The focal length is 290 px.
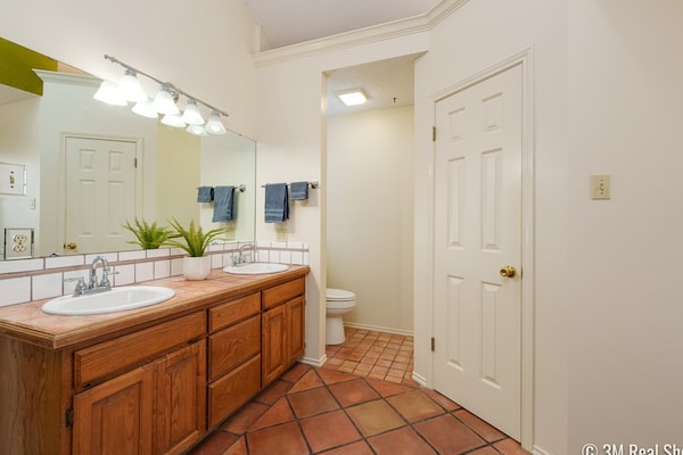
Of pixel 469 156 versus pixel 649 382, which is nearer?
pixel 649 382

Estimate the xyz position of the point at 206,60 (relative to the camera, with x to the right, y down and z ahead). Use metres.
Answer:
(-0.96, -1.19, 2.09)

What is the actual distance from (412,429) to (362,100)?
2.69 metres

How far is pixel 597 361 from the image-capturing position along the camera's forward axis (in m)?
1.28

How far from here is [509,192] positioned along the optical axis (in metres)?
1.55

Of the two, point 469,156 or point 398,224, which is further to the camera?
point 398,224

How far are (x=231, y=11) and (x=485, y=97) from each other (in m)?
2.06

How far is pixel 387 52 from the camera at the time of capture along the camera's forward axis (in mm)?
2121

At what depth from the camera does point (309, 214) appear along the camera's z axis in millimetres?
2367

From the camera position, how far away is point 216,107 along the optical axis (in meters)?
2.19

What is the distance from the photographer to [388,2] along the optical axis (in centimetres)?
225

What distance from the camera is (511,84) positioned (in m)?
1.52

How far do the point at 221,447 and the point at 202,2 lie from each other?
2.76 m

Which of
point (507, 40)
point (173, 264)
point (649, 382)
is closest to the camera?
point (649, 382)

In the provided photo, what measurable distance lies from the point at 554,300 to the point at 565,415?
0.51 metres

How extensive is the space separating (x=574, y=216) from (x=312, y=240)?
166 centimetres

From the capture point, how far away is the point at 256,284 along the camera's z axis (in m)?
1.76

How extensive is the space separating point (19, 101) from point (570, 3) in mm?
2411

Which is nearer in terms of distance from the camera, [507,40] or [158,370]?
[158,370]

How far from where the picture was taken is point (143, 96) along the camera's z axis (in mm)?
1596

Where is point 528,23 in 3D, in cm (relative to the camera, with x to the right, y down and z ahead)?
(94, -102, 144)

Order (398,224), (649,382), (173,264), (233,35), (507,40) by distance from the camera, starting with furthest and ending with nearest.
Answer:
(398,224) → (233,35) → (173,264) → (507,40) → (649,382)

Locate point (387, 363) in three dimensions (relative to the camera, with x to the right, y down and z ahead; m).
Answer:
(0.38, 1.11, 2.41)
